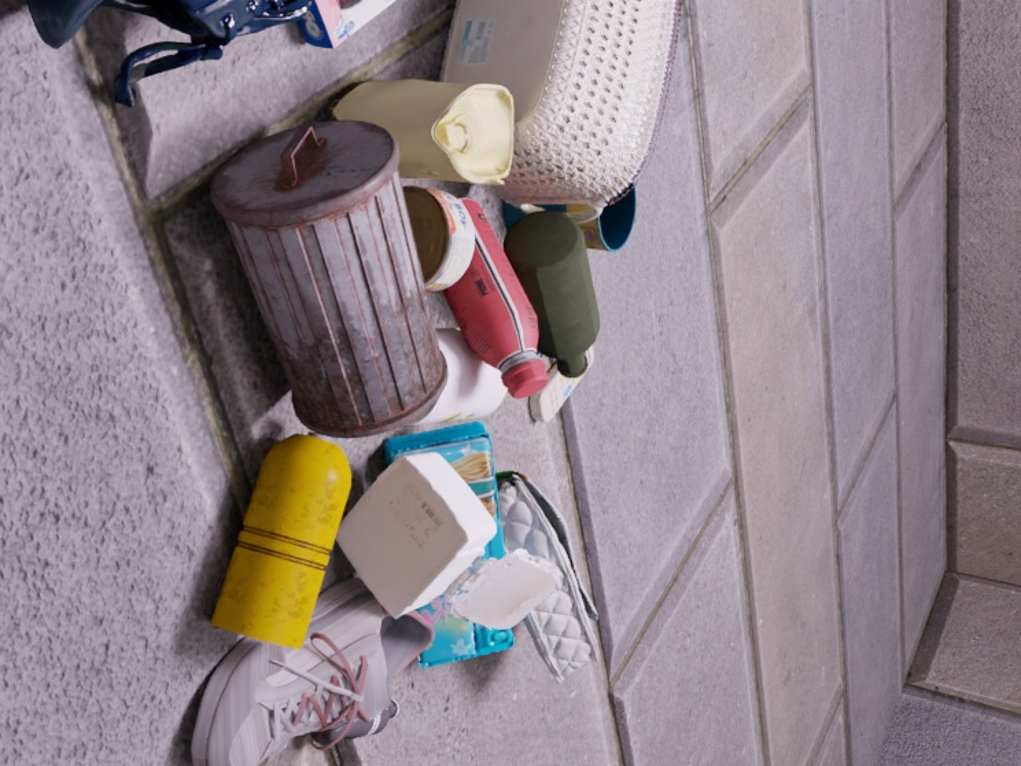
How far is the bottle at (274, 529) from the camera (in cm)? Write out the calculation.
Endpoints: (320, 437), (254, 639)
Physical span ≈ 15.8 cm
Span in pixels = √((320 - 254)² + (639 - 437)²) = 213 px
Focal length ≈ 1260 px
Distance = focal length × physical span / span in pixels = 1260 × 15.8 / 213 = 93.5 cm
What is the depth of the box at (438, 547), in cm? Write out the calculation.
Endpoints: (369, 487), (511, 628)
Physical span ≈ 16.4 cm
Span in pixels = √((511 - 369)² + (628 - 487)²) = 200 px
Distance = focal length × physical span / span in pixels = 1260 × 16.4 / 200 = 103.3 cm
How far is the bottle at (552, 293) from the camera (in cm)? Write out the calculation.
Endpoints: (523, 214), (580, 376)
Physical span ≈ 15.8 cm
Span in pixels = √((580 - 523)² + (376 - 214)²) = 172 px
Distance = focal length × physical span / span in pixels = 1260 × 15.8 / 172 = 115.7 cm
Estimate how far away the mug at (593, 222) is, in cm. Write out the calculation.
Endpoints: (503, 227), (636, 209)
Physical span ≈ 12.8 cm
Span in pixels = √((636 - 503)² + (227 - 209)²) = 134 px
Distance = focal length × physical span / span in pixels = 1260 × 12.8 / 134 = 120.4 cm
